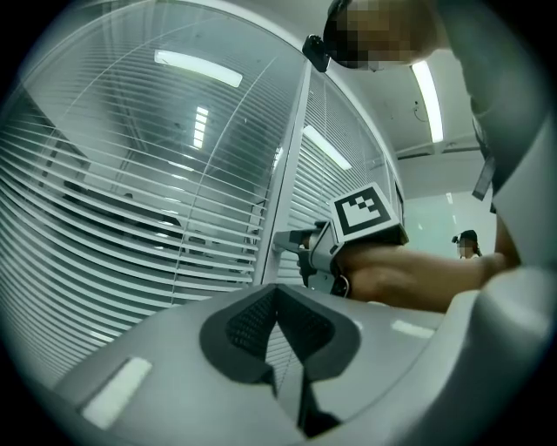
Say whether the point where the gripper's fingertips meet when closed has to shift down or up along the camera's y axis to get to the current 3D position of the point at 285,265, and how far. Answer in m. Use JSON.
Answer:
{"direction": "down", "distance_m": 0.054}

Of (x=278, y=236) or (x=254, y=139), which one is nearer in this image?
(x=278, y=236)

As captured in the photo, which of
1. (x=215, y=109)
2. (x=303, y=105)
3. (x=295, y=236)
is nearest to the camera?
(x=295, y=236)

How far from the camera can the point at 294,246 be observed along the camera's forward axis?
0.193 metres

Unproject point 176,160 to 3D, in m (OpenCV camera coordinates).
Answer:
(-0.189, -0.113, 0.193)

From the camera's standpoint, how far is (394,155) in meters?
1.830

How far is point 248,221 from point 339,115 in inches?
32.96

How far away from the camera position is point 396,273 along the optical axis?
3.79 inches

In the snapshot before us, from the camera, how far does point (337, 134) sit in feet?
1.786

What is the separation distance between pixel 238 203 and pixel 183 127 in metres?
0.198

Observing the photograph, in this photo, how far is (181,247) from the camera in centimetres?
19.7

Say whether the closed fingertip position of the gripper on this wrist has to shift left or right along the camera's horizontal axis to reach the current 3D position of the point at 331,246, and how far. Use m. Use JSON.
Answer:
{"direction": "right", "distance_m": 0.049}

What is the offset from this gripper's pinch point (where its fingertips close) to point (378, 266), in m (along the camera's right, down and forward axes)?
(0.092, -0.009, 0.001)

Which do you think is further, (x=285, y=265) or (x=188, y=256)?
(x=285, y=265)

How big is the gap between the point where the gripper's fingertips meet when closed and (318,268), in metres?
0.052

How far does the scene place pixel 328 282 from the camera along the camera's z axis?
13.9 cm

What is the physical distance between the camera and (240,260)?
26.2cm

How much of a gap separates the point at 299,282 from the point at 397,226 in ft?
0.965

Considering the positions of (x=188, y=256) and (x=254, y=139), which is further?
(x=254, y=139)

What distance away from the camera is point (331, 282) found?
0.137 metres

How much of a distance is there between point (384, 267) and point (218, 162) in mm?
313

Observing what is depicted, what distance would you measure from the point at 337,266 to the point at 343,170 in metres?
0.524

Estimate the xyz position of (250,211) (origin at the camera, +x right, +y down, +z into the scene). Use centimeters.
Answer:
(-6.2, -2.3, 27.7)

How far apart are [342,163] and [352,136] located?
0.338 metres

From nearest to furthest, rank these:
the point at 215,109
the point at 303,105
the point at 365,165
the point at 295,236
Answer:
the point at 295,236 < the point at 215,109 < the point at 303,105 < the point at 365,165

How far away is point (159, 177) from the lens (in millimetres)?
177

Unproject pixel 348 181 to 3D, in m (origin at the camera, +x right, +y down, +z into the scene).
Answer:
(0.313, -0.182, 0.538)
